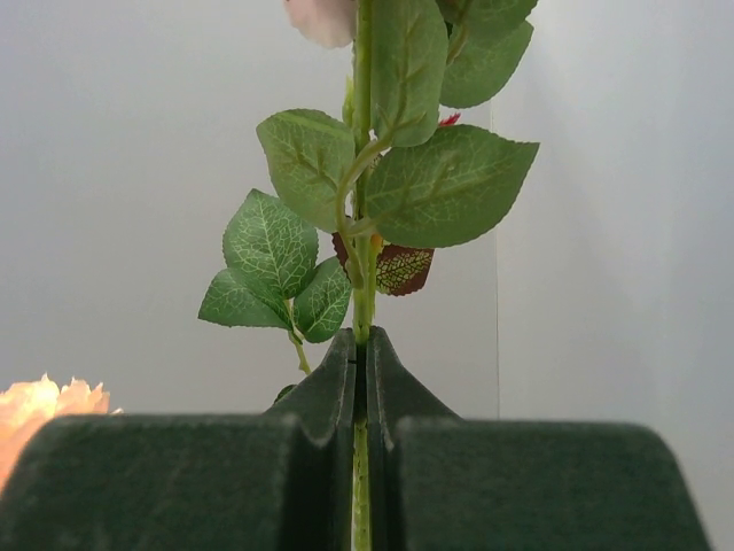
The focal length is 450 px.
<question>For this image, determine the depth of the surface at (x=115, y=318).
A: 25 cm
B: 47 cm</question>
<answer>B</answer>
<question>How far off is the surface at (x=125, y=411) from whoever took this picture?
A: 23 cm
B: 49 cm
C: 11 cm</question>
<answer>B</answer>
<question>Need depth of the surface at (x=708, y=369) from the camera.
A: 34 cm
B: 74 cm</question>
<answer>A</answer>
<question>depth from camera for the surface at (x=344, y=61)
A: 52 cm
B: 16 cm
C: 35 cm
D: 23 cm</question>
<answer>A</answer>
